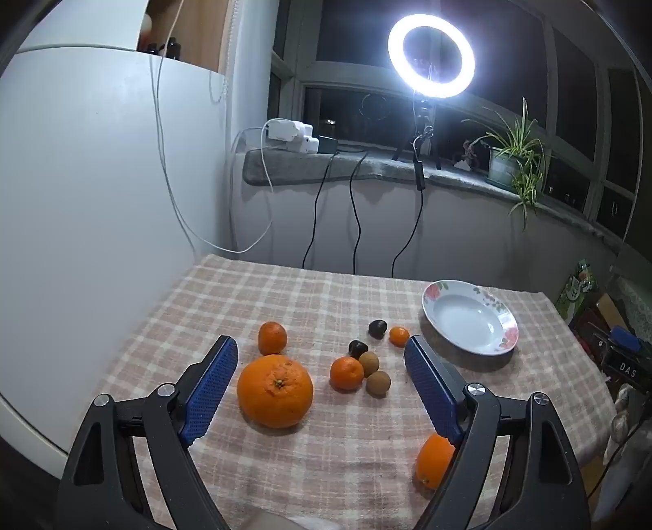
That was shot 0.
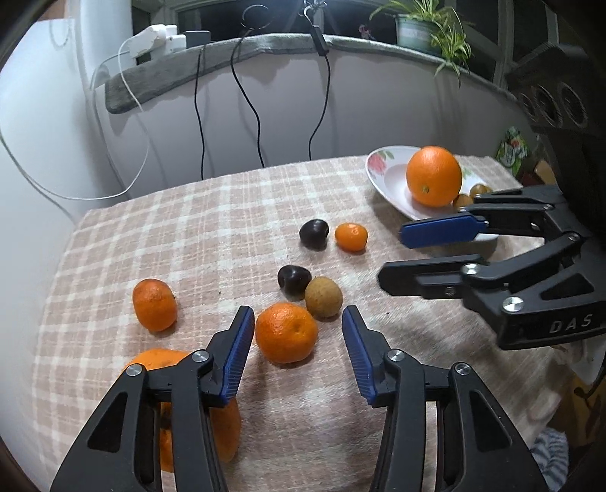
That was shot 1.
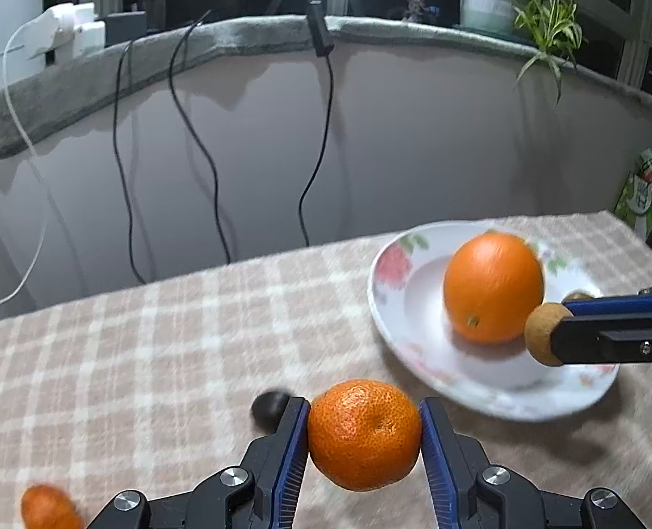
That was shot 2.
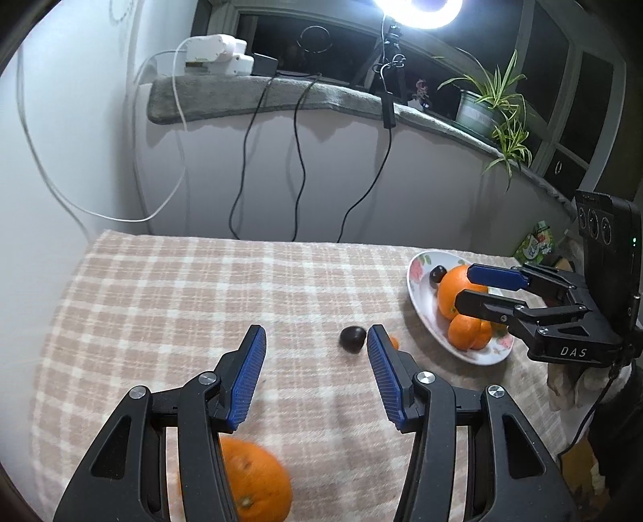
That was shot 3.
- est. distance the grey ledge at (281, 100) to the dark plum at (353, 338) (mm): 360
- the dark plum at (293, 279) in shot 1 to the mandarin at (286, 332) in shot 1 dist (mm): 46
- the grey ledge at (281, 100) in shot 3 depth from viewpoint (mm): 328
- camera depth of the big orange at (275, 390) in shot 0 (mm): 197
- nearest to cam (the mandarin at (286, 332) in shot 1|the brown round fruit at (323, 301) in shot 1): mandarin
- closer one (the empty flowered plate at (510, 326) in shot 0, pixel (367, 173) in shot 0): empty flowered plate at (510, 326) in shot 0
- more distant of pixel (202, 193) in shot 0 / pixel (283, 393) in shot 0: pixel (202, 193) in shot 0
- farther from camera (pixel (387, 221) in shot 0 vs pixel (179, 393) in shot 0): pixel (387, 221) in shot 0
